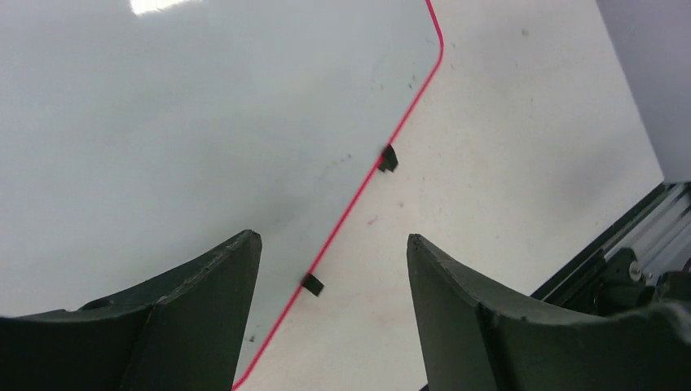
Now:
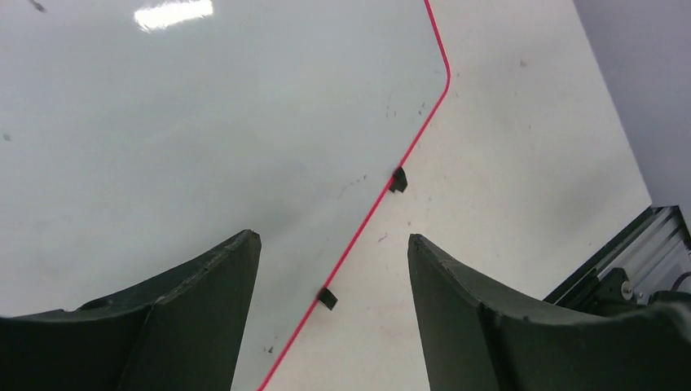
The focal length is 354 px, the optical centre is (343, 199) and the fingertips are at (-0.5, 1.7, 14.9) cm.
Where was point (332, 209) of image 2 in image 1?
[316, 191]
